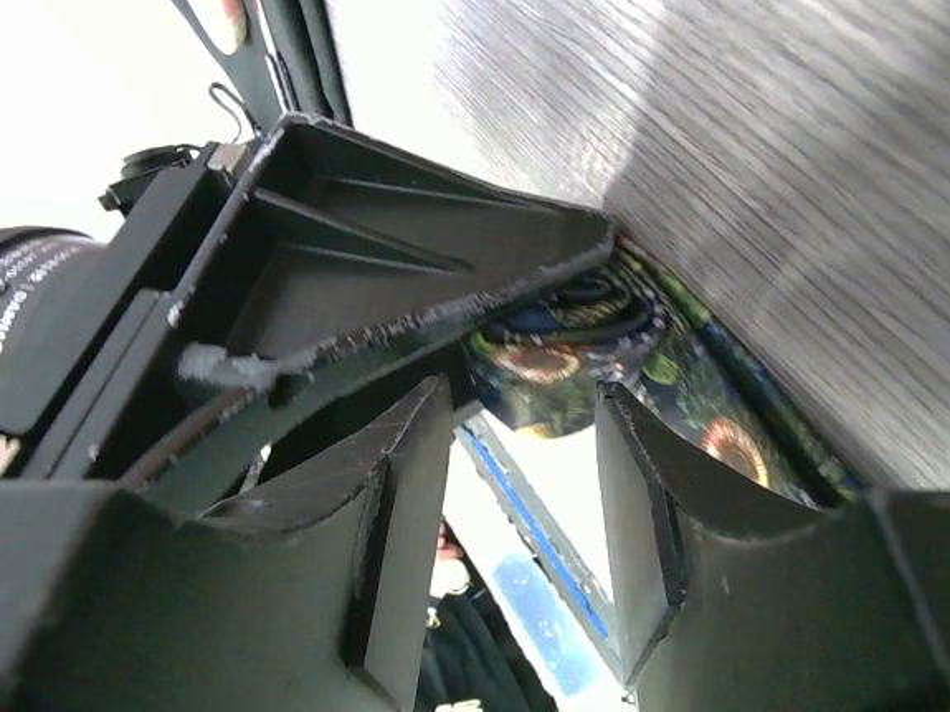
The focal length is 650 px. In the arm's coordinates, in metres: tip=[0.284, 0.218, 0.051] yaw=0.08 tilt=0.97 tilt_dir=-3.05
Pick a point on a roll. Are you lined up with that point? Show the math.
Roll: pixel (554, 352)
Spot straight below the gripper: (654, 316)
Gap right in the image ≈ 0.000 m
Gap up in the image ≈ 0.009 m (as if seen from straight overhead; perspective puts the point's pixel below the landing spot)
Image right, in the arm's axes = (cos(yaw), sin(yaw)) = (cos(0.08), sin(0.08)) = (0.997, 0.080)
Image up, in the arm's axes = (-sin(yaw), cos(yaw)) = (-0.080, 0.997)
Move = gap right · image right + gap up · image up = 0.000 · (0.997, 0.080) + 0.009 · (-0.080, 0.997) = (-0.001, 0.009) m
Goal = tip + move = (0.284, 0.218) + (-0.001, 0.009) = (0.283, 0.227) m
Length of the move = √((-0.001)² + 0.009²) = 0.009 m
Lined up (within 0.02 m)? 0.009 < 0.02, so yes
